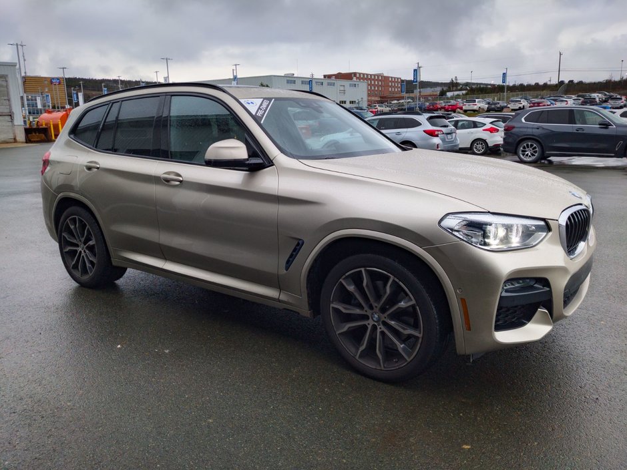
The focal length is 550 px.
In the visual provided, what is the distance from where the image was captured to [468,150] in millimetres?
20691

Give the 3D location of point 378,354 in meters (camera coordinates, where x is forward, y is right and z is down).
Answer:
(3.24, 0.38, 0.70)

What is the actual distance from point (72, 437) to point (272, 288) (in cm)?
143

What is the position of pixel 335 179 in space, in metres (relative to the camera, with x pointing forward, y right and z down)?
(3.30, 0.13, -0.33)

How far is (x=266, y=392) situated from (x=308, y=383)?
26 centimetres

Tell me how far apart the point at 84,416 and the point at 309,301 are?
1420 mm

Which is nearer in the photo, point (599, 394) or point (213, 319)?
point (599, 394)

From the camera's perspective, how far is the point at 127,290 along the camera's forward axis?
5.11 m

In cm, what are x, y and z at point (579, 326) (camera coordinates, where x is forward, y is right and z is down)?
(408, 195, 67)

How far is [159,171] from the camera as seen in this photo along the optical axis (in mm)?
4167

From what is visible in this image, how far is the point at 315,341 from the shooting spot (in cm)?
392

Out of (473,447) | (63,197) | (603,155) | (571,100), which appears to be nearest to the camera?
(473,447)

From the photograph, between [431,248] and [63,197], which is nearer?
[431,248]

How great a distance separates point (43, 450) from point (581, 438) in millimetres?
2612

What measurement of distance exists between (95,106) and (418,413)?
154 inches

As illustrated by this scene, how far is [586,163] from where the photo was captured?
17.3m

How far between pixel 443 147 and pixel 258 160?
1376cm

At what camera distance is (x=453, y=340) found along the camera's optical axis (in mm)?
4102

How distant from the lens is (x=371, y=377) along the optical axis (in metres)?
3.30

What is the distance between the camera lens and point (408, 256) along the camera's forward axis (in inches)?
119

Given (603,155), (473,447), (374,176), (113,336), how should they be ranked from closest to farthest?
(473,447)
(374,176)
(113,336)
(603,155)

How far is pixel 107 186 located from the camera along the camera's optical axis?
4.55m

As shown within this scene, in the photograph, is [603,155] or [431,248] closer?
[431,248]
